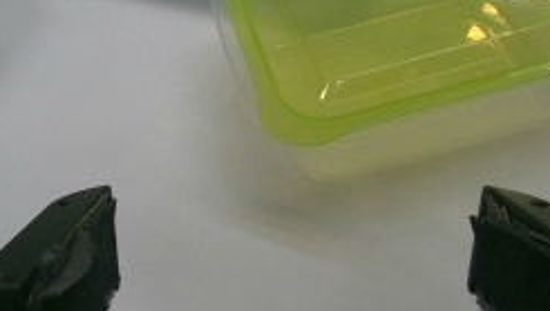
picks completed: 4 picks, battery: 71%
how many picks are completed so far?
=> 4 picks have been completed.
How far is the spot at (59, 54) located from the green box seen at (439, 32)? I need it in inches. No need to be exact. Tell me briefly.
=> It comes to 8 inches.
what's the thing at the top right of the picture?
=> plastic container with green lid
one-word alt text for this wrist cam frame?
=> Container
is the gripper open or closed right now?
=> The gripper is open, with its two fingers spread apart.
